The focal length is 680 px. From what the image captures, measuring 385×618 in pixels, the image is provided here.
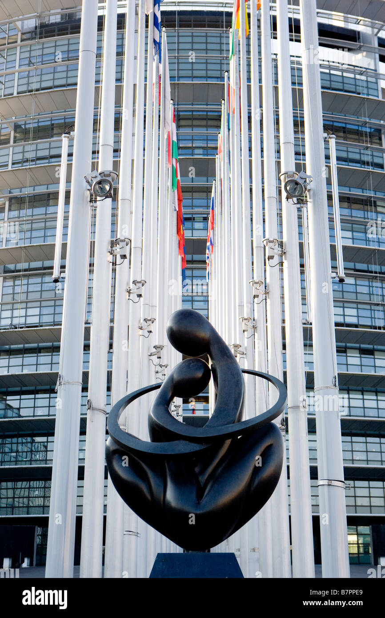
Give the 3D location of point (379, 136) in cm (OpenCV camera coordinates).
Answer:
(1300, -1201, 4750)

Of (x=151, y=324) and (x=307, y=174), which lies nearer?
(x=307, y=174)

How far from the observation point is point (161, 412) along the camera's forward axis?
9086 mm

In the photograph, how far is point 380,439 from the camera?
139 ft

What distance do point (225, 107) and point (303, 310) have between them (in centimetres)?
1701

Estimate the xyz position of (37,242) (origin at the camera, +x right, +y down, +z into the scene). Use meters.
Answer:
(-9.98, -4.31, 44.00)

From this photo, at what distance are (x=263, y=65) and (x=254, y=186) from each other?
11.2 feet

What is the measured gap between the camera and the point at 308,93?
11.9 m

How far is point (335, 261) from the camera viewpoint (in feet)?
145

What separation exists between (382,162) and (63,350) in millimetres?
40684

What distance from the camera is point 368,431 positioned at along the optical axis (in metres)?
42.1

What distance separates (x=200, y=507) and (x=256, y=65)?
46.8 ft

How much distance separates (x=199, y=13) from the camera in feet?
150

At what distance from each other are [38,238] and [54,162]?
5251mm

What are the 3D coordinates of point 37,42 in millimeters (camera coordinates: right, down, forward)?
(-9828, -16859, 43219)

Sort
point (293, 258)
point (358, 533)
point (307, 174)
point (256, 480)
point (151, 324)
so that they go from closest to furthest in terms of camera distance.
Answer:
point (256, 480)
point (307, 174)
point (293, 258)
point (151, 324)
point (358, 533)

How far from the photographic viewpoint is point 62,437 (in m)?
10.8

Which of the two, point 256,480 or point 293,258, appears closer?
point 256,480

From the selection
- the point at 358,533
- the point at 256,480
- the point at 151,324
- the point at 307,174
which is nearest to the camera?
the point at 256,480

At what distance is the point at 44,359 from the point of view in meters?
43.0

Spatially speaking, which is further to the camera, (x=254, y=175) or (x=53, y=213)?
(x=53, y=213)

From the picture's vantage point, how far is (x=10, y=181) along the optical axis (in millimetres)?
45594

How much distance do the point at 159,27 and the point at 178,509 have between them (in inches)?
693
